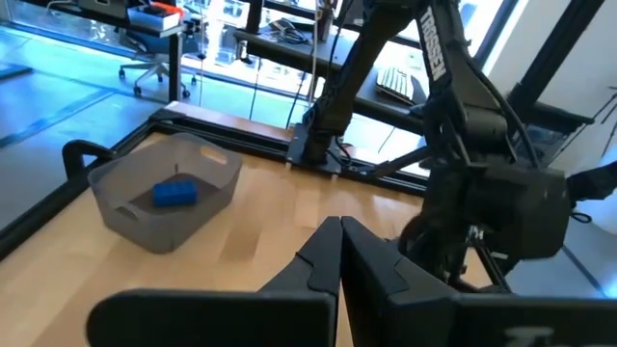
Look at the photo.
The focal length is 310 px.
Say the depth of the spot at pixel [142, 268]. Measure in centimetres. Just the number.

42.6

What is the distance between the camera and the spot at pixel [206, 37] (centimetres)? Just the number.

324.7

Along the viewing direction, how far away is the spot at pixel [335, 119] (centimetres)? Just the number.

63.5

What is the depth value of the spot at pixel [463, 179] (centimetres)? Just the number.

30.7

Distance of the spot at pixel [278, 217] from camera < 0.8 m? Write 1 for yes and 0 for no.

1

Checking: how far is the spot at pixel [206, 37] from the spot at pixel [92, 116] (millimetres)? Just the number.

1401

